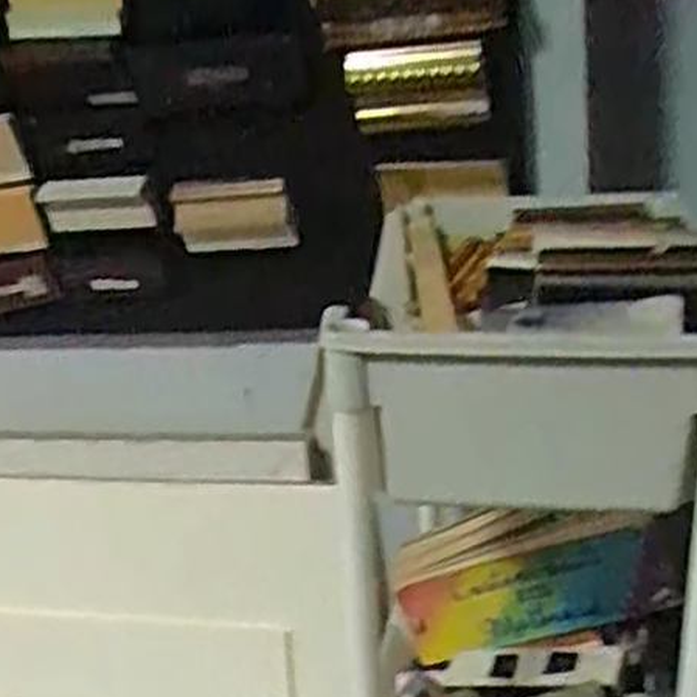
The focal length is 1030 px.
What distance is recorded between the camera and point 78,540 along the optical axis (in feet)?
3.246

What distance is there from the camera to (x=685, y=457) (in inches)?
19.70

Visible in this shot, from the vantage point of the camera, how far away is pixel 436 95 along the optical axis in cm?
77.5

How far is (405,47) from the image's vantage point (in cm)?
76.1

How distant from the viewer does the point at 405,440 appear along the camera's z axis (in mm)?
513

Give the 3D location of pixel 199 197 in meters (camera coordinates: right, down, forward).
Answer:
(-0.116, -0.117, 0.816)

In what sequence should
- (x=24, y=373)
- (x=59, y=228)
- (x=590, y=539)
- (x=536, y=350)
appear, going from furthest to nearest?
(x=24, y=373), (x=59, y=228), (x=590, y=539), (x=536, y=350)

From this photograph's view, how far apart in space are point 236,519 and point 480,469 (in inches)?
17.59

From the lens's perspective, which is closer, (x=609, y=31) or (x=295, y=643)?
(x=609, y=31)

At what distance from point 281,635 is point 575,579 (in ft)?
1.056

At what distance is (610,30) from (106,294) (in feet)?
1.533

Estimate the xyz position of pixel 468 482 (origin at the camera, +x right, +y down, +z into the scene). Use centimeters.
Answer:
(6.1, 6.8, 52.5)

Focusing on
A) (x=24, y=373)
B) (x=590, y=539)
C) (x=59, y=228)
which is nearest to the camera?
(x=590, y=539)

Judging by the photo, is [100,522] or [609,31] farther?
[100,522]

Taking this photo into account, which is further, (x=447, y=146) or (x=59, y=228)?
(x=59, y=228)

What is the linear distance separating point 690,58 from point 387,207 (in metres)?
0.289

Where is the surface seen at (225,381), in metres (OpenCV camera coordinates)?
(-0.110, 0.030, 0.933)

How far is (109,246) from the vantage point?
87.2 centimetres

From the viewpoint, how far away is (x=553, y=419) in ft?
1.643

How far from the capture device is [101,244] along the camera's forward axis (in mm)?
871

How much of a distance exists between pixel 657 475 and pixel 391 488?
13.3 cm

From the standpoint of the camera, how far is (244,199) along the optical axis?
831 mm

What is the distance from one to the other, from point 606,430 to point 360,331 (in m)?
0.129
